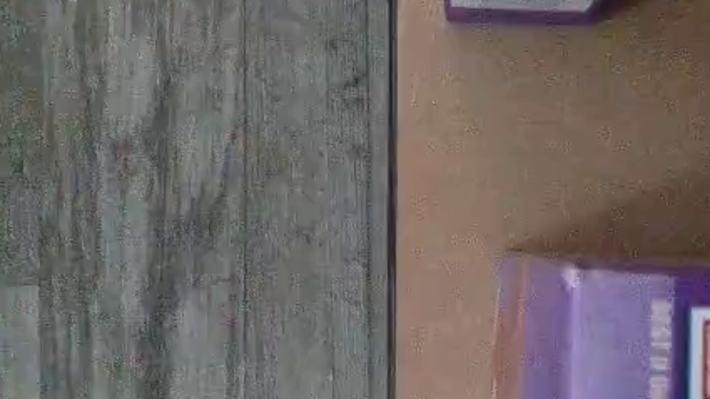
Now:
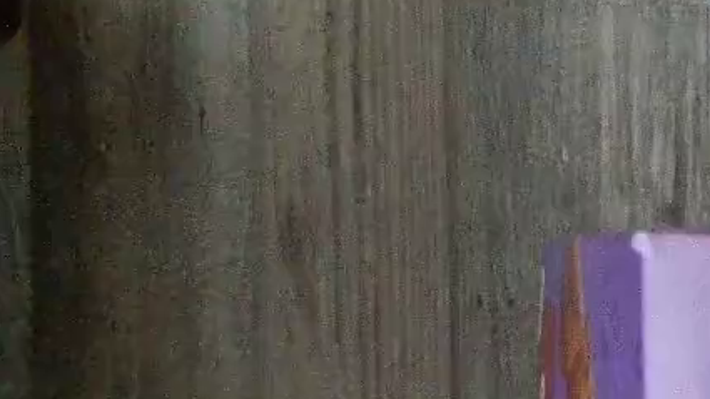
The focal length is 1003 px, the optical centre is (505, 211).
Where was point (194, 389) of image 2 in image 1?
out of view
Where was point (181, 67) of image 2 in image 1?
out of view
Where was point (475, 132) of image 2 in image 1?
out of view
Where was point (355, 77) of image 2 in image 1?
out of view
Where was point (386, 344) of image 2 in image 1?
out of view
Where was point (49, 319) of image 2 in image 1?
out of view
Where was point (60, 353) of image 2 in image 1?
out of view
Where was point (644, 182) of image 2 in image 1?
out of view
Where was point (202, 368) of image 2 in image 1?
out of view
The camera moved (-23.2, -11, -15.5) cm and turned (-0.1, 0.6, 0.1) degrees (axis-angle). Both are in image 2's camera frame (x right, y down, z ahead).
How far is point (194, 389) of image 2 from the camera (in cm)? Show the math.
Same point in image 1: out of view, so can't triangulate
Depth by eye ≈ 52.5 cm
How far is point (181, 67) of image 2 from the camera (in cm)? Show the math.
Same point in image 1: out of view, so can't triangulate
Depth by eye ≈ 52.8 cm
